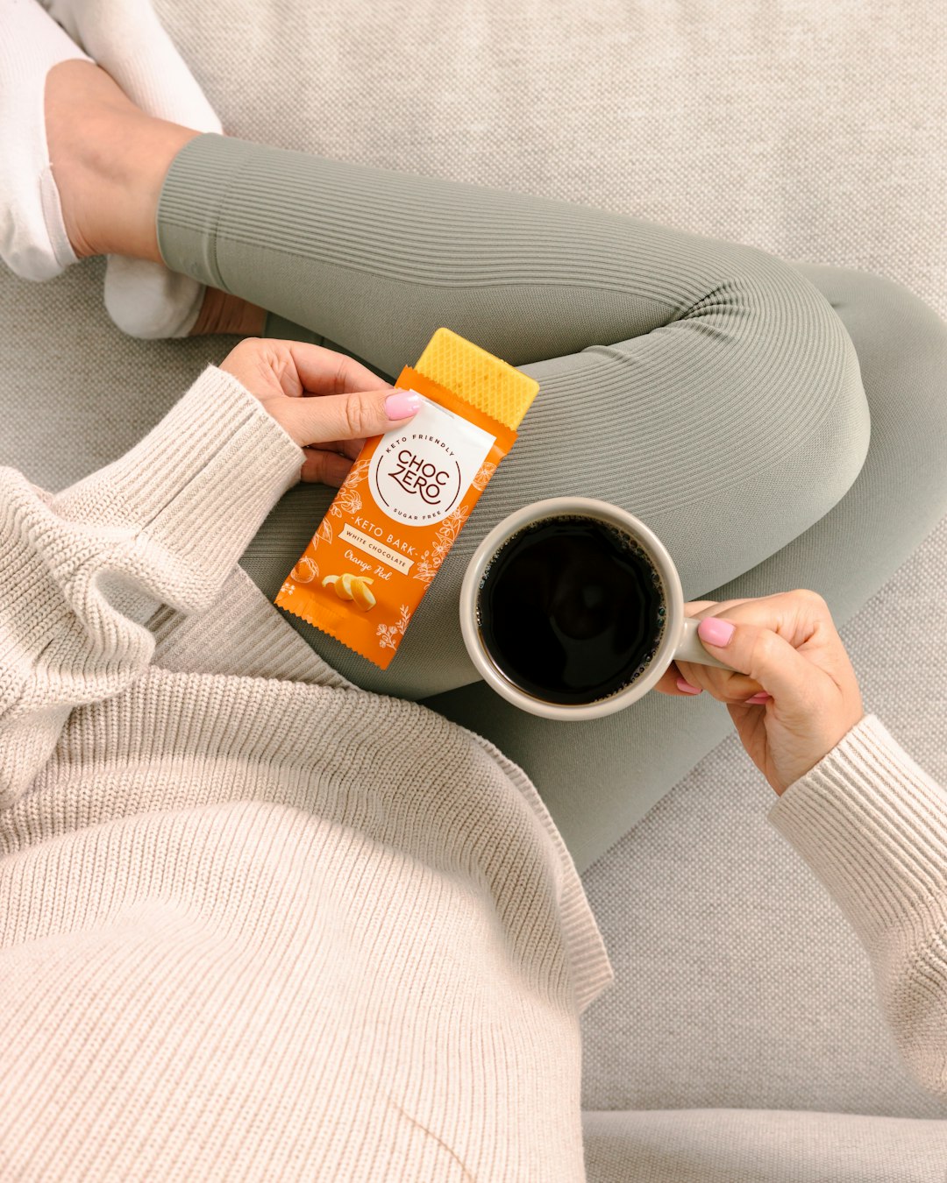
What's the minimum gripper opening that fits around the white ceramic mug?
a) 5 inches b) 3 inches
b
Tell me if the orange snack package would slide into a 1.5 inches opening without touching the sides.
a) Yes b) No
b
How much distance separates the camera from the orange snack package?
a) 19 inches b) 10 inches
a
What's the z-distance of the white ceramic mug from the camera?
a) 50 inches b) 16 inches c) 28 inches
b
